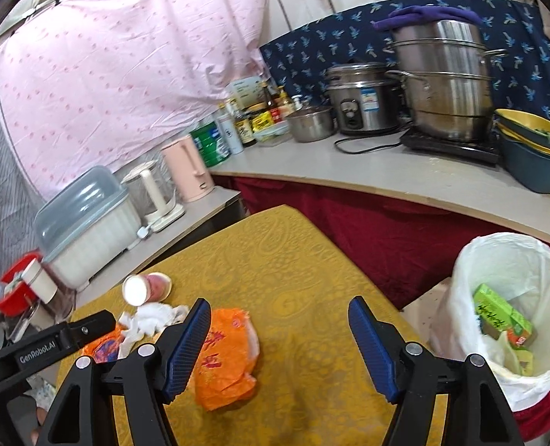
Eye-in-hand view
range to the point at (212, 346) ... 0.25 metres
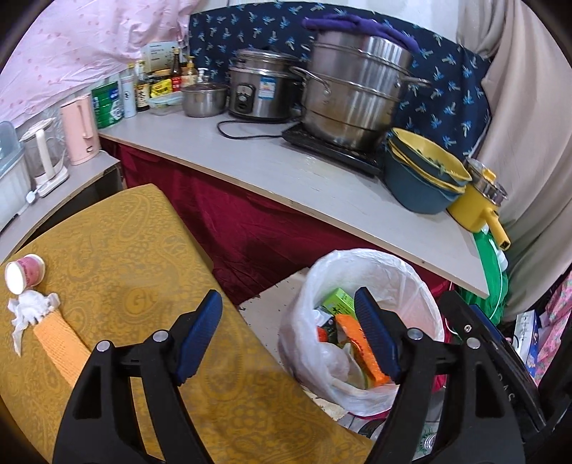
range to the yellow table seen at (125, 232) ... 0.32 metres
